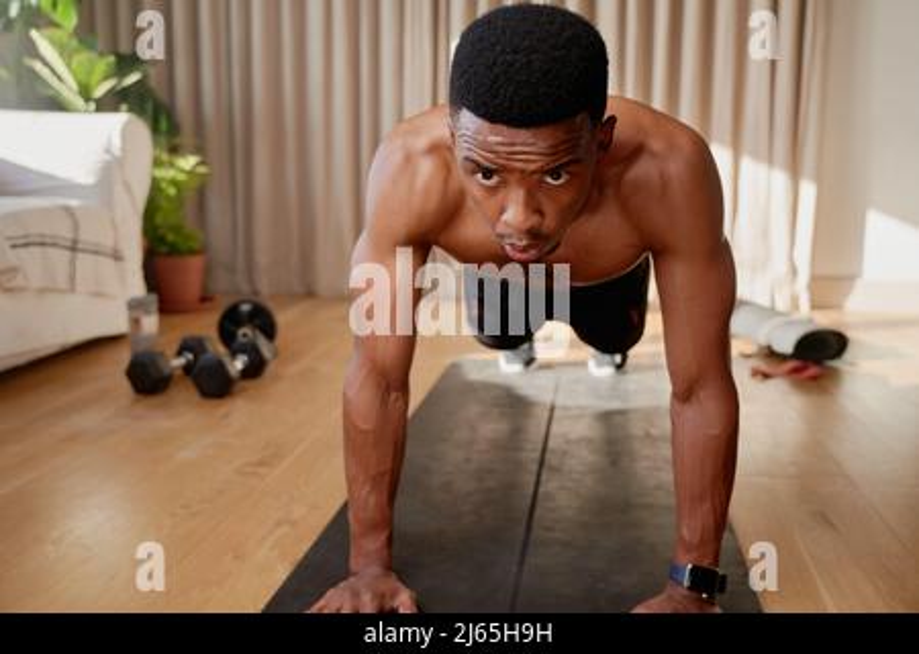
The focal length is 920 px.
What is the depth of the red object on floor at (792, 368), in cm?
252.5
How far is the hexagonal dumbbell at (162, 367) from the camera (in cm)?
225.2
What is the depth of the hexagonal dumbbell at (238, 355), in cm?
242.6
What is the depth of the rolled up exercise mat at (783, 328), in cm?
265.8
